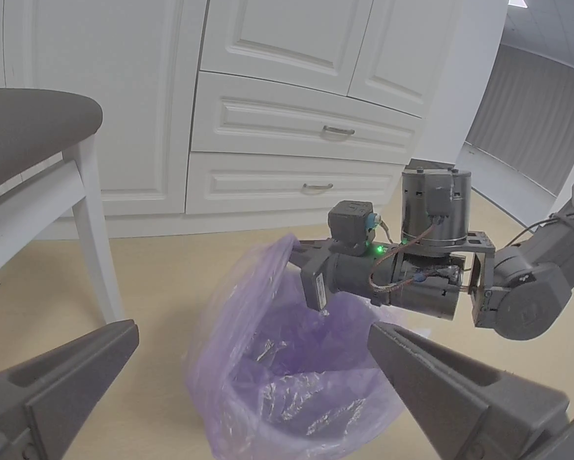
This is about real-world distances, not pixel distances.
how far away is pixel [151, 241] from pixel [287, 144]
Roughly is fine. -> 454 mm
I want to know how far pixel [143, 219] is from the camera. Roughly is fine. -> Estimated at 604 mm.
Between pixel [432, 91] and pixel [143, 219], how far is it? Roughly is fine. -> Roughly 1019 mm in a straight line.
Depth comparison between pixel [149, 276] and pixel [287, 144]: which is farther? -> Pixel [287, 144] is deeper.
